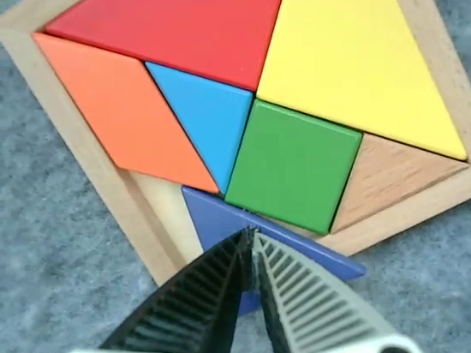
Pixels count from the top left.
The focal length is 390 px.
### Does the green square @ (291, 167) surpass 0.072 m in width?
no

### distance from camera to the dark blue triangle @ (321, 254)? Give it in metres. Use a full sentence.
In this image, the depth of the dark blue triangle @ (321, 254) is roughly 0.127 m.

